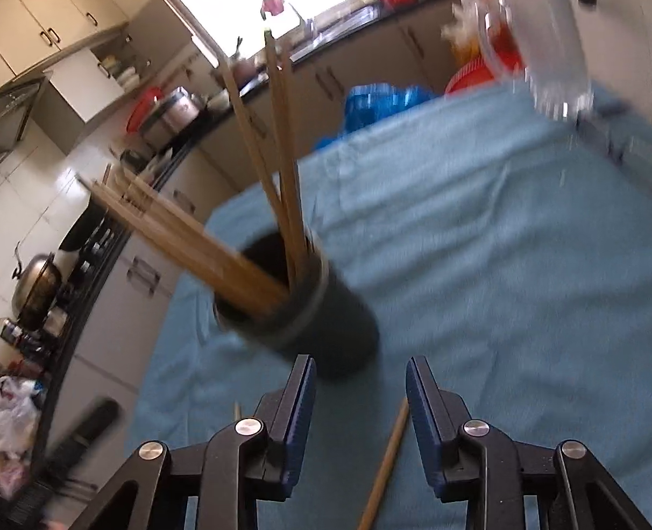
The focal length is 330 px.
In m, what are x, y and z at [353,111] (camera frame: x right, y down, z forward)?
(0.066, -0.420, 0.833)

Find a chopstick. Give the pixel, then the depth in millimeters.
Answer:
(370, 504), 165 millimeters

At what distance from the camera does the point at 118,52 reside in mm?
1465

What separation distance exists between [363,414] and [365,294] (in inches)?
4.17

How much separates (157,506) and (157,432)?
35.9 centimetres

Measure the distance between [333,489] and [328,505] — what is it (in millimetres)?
13

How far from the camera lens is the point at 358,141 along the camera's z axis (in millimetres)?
480

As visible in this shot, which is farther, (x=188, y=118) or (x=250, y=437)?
(x=188, y=118)

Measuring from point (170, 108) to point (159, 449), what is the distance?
1.687 metres

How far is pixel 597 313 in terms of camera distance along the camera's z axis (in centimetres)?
15.6

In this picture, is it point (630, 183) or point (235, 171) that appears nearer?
point (630, 183)

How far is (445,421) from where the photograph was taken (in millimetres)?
78

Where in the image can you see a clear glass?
(558, 52)

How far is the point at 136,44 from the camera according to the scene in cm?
148.7

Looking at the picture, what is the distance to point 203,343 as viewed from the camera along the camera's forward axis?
38.3 cm

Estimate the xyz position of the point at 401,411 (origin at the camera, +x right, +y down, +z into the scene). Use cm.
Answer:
(4.8, 9.7, 19.9)

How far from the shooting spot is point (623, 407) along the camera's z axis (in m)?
0.115

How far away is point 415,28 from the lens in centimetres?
100.2
